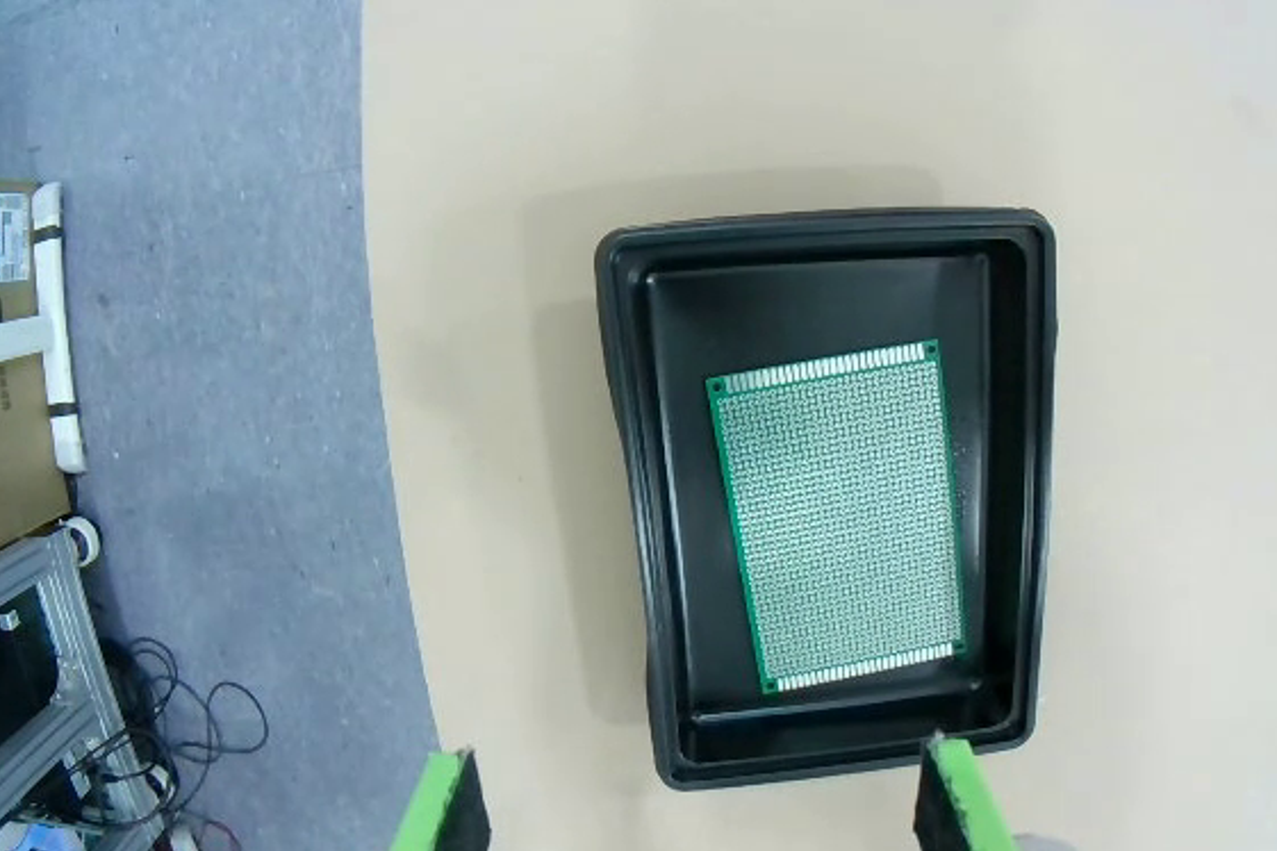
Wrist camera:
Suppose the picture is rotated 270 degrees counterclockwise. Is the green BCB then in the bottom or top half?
bottom
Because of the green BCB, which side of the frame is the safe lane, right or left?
left
